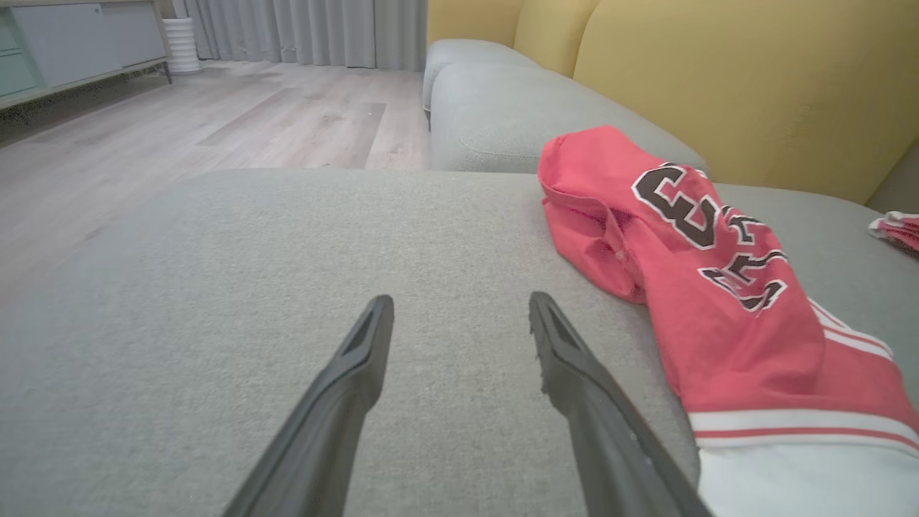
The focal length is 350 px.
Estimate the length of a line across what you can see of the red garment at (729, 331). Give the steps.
True size ≈ 30.8 cm
Edge pixels: (546, 147), (839, 442)
Size in the image = √((839 - 546)² + (442 - 147)²) = 416 px
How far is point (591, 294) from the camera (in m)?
0.27
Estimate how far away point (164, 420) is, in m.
0.18
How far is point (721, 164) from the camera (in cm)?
74.9
